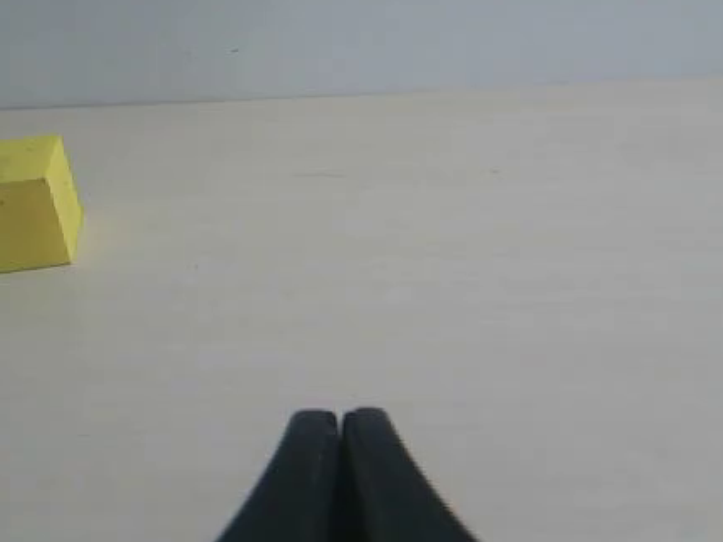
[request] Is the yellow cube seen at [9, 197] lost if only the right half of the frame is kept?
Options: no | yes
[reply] yes
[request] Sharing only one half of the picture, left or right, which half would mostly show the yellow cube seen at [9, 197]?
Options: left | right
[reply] left
